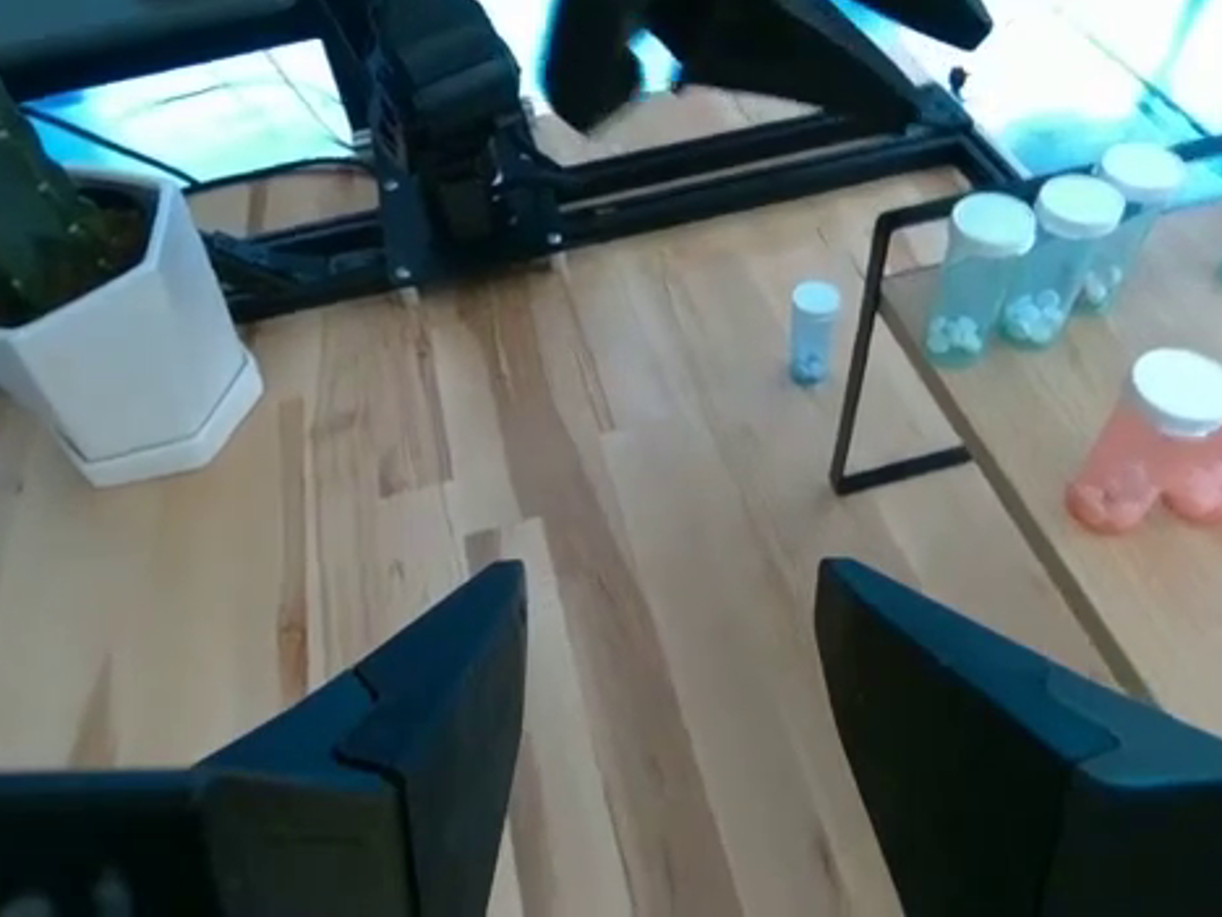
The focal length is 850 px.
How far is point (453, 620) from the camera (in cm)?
8.6
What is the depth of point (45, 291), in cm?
42.7
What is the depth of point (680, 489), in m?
0.475
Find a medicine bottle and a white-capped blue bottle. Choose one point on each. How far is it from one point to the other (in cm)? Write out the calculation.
Medicine bottle: at (990, 223), depth ≈ 27.8 cm
White-capped blue bottle: at (1077, 202), depth ≈ 28.2 cm
Offset in the image plane ≈ 3.2 cm
Depth offset = 28.2 − 27.8 = 0.4 cm
Total distance = √(offset in the image plane² + depth offset²) = √(3.2² + 0.4²) = 3.2 cm
